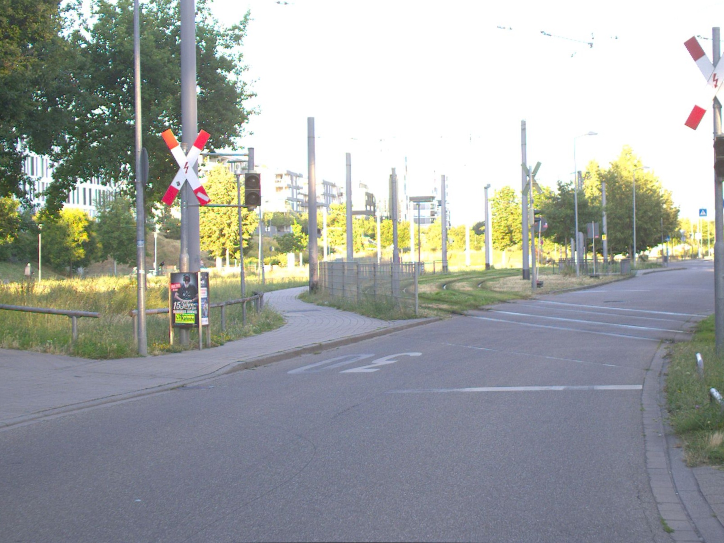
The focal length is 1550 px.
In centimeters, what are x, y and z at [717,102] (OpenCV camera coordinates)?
(464, -220, 2028)

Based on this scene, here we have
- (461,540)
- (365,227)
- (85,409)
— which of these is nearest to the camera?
(461,540)

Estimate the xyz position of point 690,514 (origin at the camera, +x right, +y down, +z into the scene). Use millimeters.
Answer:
(2018, 1483, 9546)

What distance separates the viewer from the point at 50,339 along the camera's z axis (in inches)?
986

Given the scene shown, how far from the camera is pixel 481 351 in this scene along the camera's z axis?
88.3 feet

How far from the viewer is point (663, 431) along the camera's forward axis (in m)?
13.8

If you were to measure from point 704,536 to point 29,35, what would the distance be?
27581 millimetres

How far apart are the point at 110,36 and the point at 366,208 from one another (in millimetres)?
30781

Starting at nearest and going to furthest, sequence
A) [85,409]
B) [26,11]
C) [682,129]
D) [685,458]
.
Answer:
[685,458] < [85,409] < [682,129] < [26,11]

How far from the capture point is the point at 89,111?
4792 cm

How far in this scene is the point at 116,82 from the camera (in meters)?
46.2

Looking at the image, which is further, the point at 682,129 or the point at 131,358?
the point at 131,358

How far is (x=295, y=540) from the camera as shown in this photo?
873 centimetres

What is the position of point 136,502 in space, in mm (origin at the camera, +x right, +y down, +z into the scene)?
(-1498, 1518, 10284)

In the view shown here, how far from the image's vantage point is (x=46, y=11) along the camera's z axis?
33.4 meters

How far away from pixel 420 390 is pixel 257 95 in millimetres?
30276

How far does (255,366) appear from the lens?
22896mm

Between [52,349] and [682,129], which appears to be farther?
[52,349]

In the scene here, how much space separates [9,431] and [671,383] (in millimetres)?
8222

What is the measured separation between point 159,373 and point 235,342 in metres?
5.17

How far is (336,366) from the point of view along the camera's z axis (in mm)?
23929

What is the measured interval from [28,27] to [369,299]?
549 inches

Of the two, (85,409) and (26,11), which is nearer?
(85,409)
